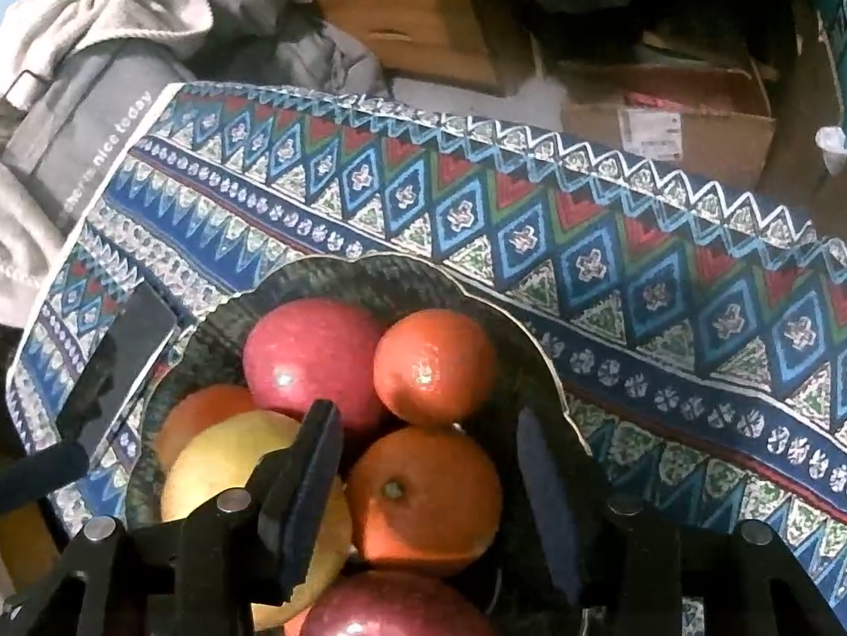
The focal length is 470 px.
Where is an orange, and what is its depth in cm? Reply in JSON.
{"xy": [435, 359], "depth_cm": 16.7}
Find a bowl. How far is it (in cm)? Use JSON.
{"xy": [527, 632], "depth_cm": 14.5}
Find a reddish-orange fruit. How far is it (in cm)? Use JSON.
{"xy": [213, 404], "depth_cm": 20.4}
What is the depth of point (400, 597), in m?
0.121
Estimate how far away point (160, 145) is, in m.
0.355
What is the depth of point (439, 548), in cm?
14.6
